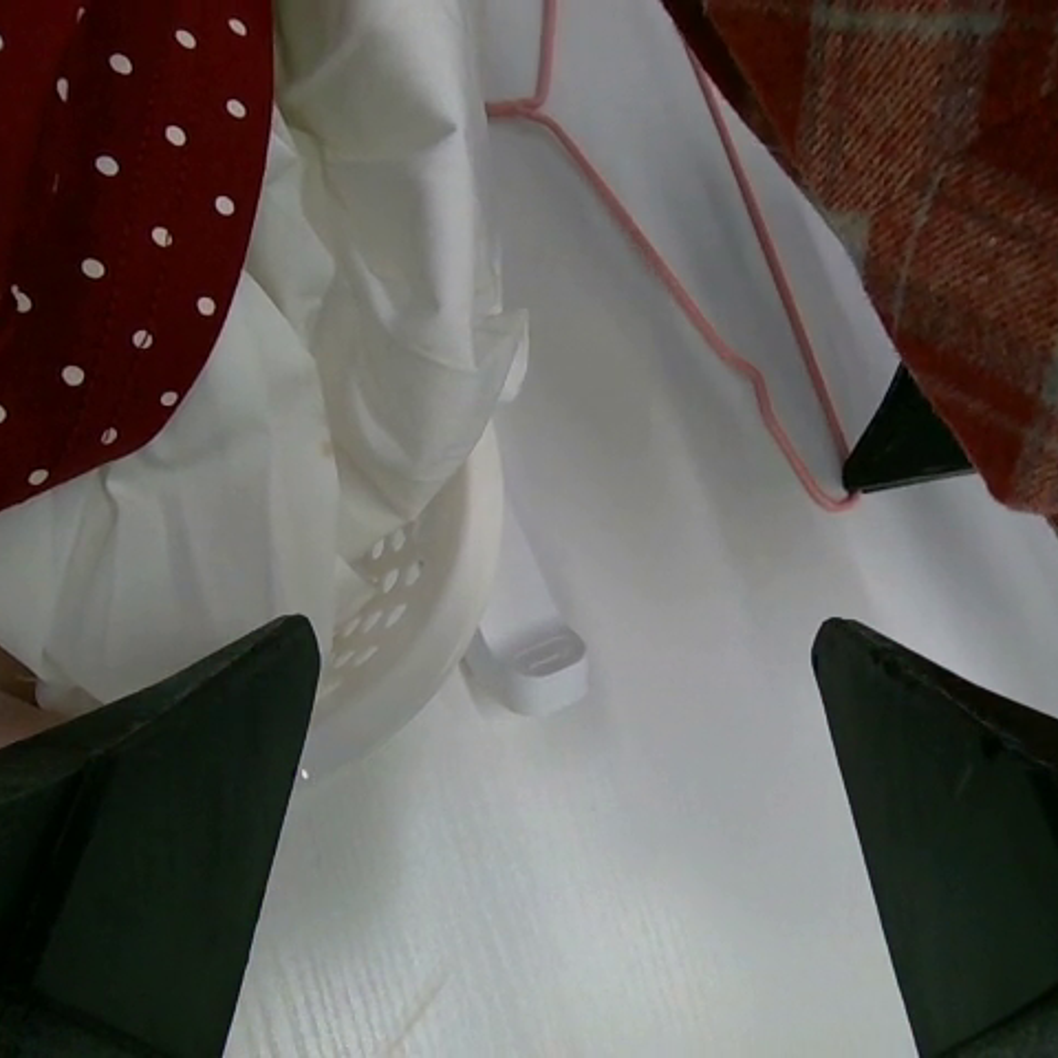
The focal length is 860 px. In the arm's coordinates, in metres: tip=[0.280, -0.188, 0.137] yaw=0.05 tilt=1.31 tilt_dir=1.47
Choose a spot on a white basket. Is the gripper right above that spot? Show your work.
White basket: at (395, 651)
Where the gripper would land: (361, 749)
Gap right in the picture ≈ -0.018 m (measured in the arm's xy plane; from this camera angle, the point appears right of the landing spot)
Gap up in the picture ≈ 0.007 m
Picture right, in the arm's axes = (cos(yaw), sin(yaw)) = (cos(0.05), sin(0.05)) = (0.999, 0.050)
Picture up, in the arm's axes = (-sin(yaw), cos(yaw)) = (-0.050, 0.999)
Move = gap right × picture right + gap up × picture up = -0.018 × (0.999, 0.050) + 0.007 × (-0.050, 0.999) = (-0.018, 0.006) m
Target = tip + move = (0.280, -0.188) + (-0.018, 0.006) = (0.262, -0.182) m
Length of the move = √((-0.018)² + 0.006²) = 0.019 m
Lined up (within 0.02 m)? 0.019 < 0.02, so yes
